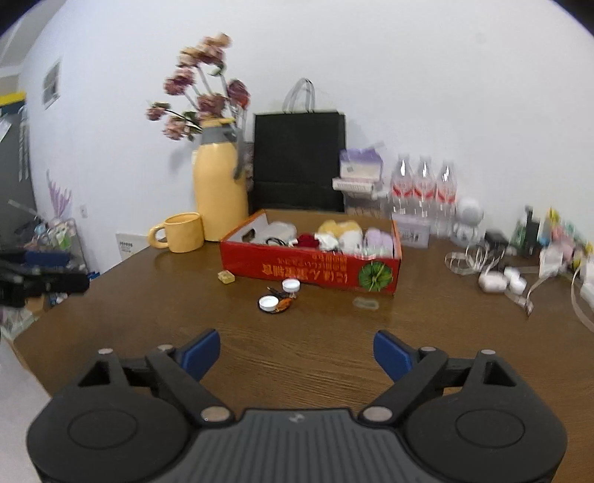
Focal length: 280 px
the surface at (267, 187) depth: 75 cm
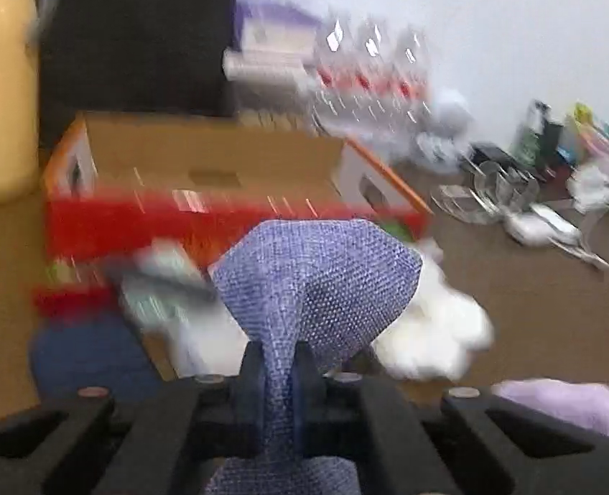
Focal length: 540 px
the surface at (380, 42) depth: 76 cm
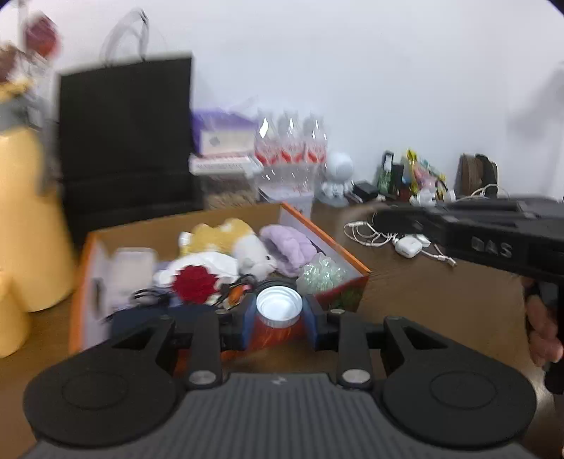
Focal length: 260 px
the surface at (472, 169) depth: 91 cm
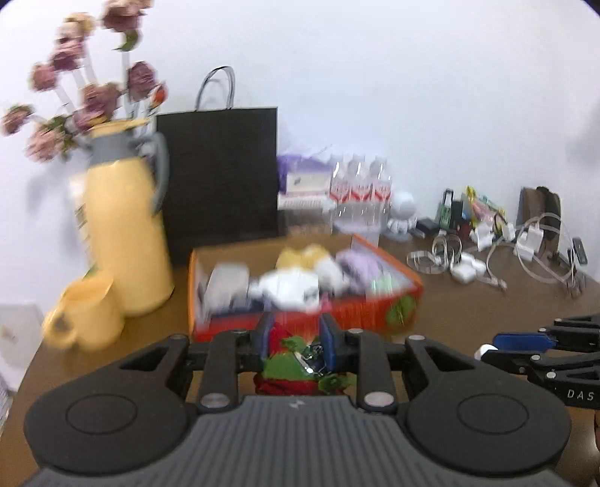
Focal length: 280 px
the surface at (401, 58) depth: 59 cm
